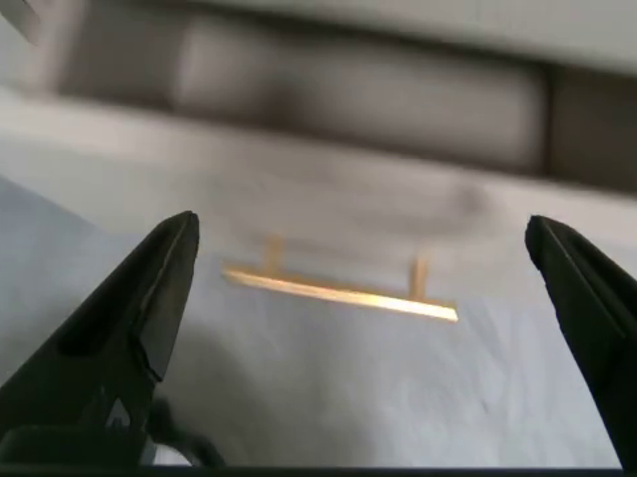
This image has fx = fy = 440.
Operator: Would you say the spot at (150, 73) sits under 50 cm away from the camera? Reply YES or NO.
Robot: YES.
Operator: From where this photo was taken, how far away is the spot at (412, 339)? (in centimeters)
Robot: 66.1
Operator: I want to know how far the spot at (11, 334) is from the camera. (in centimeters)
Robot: 65.3
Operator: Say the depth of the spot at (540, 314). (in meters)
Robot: 0.672
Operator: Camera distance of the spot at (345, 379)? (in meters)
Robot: 0.647
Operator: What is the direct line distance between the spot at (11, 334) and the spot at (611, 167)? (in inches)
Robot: 30.0
